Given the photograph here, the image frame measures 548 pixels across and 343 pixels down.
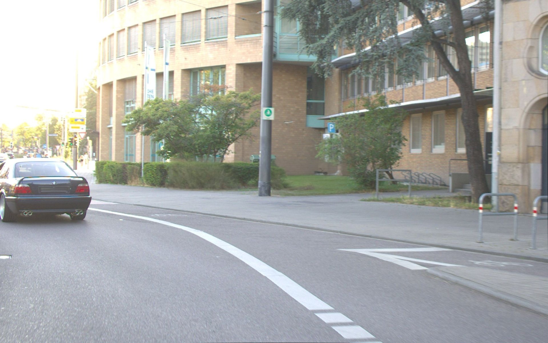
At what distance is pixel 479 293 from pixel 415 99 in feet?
118

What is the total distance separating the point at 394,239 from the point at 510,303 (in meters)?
8.15

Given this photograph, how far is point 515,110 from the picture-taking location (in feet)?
80.6

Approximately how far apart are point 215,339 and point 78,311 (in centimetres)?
202

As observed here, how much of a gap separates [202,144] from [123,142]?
111 feet

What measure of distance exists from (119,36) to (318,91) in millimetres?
16666

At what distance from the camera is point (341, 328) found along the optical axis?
841 centimetres

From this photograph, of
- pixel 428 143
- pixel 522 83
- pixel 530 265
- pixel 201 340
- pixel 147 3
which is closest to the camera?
pixel 201 340

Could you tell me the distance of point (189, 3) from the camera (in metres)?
61.8

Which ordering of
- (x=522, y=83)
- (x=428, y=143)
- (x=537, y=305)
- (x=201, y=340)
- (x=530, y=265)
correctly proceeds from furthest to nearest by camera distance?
(x=428, y=143) > (x=522, y=83) > (x=530, y=265) > (x=537, y=305) > (x=201, y=340)

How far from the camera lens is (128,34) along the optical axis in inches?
2809

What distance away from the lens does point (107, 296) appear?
10.4 m

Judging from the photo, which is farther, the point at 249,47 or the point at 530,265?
the point at 249,47

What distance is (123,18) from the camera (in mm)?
71997

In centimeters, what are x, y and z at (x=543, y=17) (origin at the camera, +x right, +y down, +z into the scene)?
(660, -364, 2383)

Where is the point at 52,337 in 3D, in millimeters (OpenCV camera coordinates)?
(-1798, 1380, 8018)

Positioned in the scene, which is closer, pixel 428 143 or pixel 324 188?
pixel 324 188

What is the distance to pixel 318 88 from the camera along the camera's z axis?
68.5 metres

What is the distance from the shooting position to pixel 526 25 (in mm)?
24301

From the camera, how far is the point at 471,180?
34082 millimetres

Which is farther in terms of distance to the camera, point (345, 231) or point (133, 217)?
point (133, 217)

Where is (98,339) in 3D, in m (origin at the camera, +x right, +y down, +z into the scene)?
(-1.41, 1.38, 7.92)

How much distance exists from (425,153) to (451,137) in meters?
1.79
